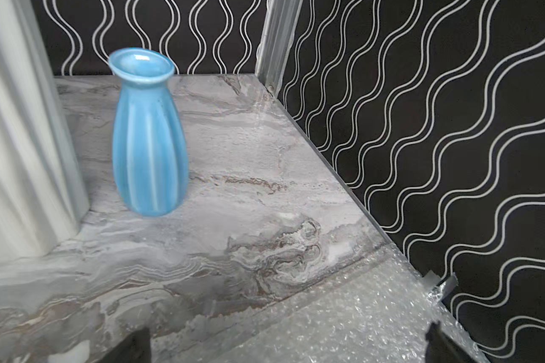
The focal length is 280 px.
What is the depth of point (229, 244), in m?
0.267
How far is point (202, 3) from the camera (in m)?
0.408
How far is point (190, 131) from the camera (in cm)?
35.4
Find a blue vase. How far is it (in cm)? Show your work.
Location: (149, 137)
Endpoints: (145, 49), (152, 216)
Size in the image = sqrt((152 - 145)^2 + (216 - 49)^2) = 167 px
True size: about 12.6 cm
Distance from the camera = focal length * true size / size in the image = 280 * 12.6 / 167 = 21.1 cm
